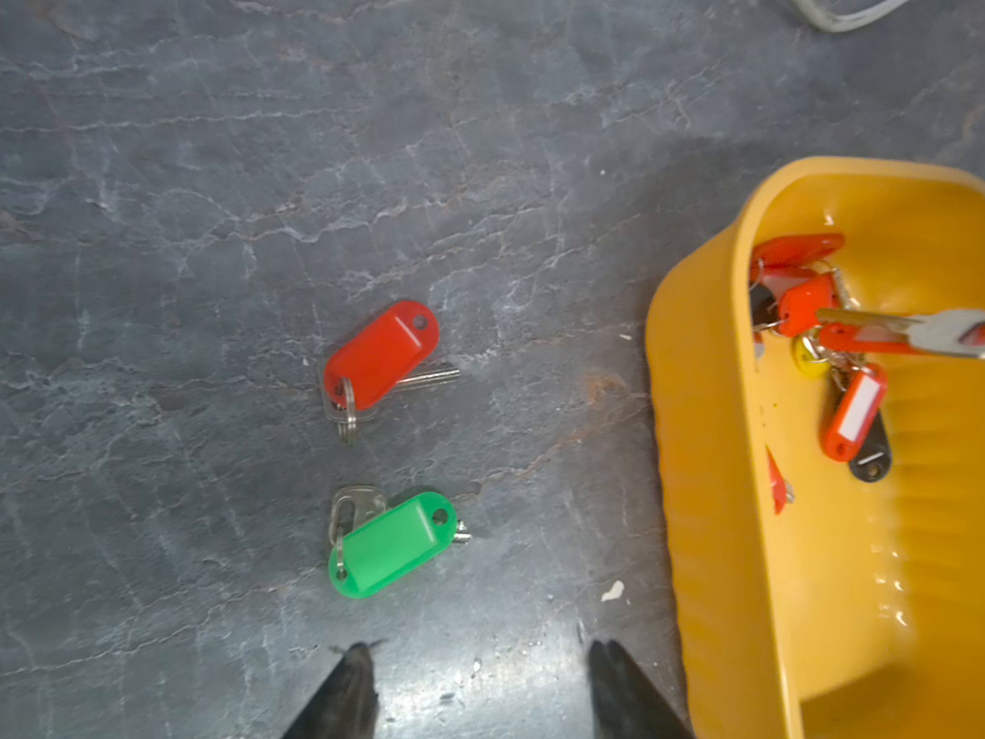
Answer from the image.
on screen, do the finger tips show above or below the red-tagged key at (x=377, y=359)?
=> Below.
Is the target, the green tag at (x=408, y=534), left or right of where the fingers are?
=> Left.
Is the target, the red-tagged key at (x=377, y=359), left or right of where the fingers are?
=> Left.
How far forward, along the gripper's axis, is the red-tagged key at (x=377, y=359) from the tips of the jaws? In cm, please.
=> 9.6 centimetres.
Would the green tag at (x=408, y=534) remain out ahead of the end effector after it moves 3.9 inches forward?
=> No.
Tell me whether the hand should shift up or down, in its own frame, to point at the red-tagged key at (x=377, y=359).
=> Up.
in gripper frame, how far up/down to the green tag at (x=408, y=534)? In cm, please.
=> 2.7 centimetres down.
